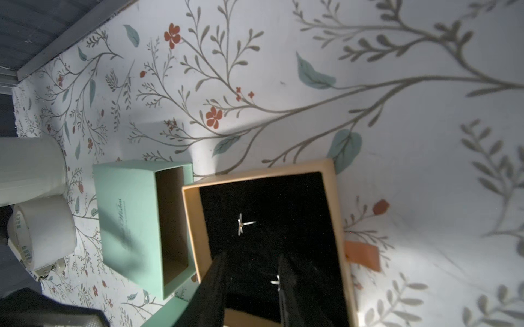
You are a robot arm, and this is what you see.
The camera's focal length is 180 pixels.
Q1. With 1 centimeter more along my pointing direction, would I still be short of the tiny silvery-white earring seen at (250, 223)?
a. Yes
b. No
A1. a

